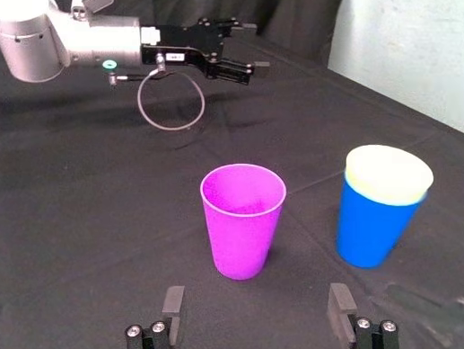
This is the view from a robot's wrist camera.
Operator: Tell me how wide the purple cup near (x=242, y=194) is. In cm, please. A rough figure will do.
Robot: 5 centimetres.
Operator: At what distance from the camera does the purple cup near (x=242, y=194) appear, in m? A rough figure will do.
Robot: 0.30 metres.
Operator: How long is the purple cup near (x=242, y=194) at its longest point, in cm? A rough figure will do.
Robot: 9 centimetres.
